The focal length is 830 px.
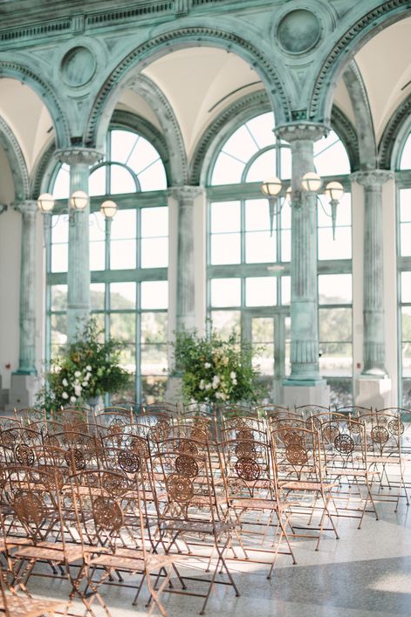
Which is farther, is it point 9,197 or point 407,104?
point 9,197

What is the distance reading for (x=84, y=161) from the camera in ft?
51.3

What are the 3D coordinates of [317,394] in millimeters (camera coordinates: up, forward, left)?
(-1406, 13578, -1836)

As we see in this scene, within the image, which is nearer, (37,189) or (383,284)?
(383,284)

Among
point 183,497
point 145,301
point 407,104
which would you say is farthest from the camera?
point 145,301

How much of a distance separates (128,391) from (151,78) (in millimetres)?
7879

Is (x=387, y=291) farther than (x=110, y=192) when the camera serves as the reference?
No

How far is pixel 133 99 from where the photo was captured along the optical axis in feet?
67.4

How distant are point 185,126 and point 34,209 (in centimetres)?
507

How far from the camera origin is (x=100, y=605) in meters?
5.41

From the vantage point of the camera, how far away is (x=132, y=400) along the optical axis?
2141cm

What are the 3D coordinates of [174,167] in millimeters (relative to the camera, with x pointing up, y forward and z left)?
(3498, 20561, 760)

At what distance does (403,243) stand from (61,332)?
9536mm

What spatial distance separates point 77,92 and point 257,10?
3.81 metres

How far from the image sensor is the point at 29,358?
2213 centimetres

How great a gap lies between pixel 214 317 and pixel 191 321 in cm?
65

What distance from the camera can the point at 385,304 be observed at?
18.7 m

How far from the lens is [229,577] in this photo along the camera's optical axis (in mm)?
5587

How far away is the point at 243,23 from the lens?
14.1 m

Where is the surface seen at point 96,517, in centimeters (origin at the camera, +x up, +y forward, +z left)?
(-126, 500, 66)

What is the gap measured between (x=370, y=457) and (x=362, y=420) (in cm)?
103

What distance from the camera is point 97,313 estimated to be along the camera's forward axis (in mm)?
22158

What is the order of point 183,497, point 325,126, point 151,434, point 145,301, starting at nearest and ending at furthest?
point 183,497, point 151,434, point 325,126, point 145,301
